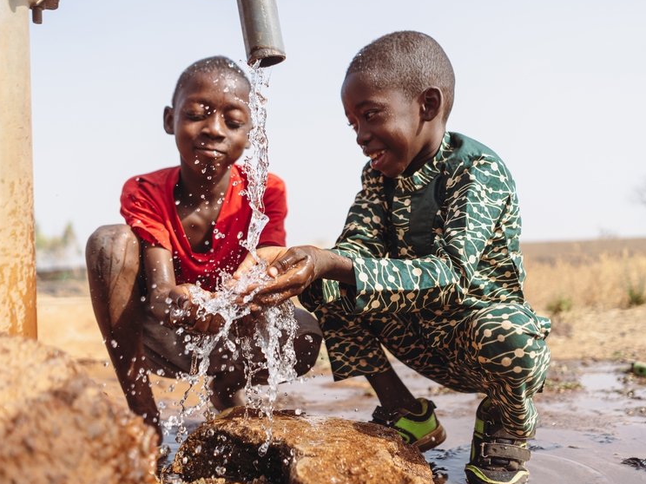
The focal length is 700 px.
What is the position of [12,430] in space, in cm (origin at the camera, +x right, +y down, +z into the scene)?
(-51, 31, 114)

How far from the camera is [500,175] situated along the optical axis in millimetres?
2445

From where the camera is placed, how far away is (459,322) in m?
2.29

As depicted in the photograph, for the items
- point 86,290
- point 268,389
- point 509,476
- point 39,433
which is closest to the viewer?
point 39,433

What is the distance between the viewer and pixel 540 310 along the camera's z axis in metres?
8.30

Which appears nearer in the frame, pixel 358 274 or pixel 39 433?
pixel 39 433

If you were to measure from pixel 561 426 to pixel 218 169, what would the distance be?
178 centimetres

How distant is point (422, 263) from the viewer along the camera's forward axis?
7.08 feet

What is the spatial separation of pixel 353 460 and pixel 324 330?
942 millimetres

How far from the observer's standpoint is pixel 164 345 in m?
2.65

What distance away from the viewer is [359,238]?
2608mm

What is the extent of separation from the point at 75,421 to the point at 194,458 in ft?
2.78

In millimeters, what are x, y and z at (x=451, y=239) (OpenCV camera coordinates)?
(409, -7, 2228)

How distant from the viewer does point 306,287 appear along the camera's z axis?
7.29 ft

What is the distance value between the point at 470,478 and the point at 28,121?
1.63 metres

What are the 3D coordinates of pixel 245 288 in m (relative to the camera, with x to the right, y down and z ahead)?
(-0.22, 0.13, 1.96)

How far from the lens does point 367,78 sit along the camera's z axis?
8.28 feet

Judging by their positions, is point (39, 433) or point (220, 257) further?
point (220, 257)

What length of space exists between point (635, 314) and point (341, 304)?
6192mm

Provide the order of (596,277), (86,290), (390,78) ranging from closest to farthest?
(390,78) → (596,277) → (86,290)

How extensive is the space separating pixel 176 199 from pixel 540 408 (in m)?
1.95

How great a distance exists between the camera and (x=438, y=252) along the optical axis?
2243mm
